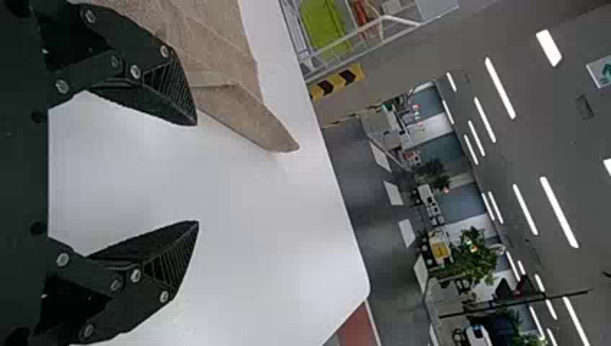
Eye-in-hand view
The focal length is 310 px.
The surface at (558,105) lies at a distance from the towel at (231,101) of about 492 centimetres.
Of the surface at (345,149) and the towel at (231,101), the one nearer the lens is the towel at (231,101).
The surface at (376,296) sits 356 centimetres from the camera.
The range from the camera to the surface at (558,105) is 399 centimetres.
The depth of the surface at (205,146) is 36 centimetres.
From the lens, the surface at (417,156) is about 1265 centimetres away.
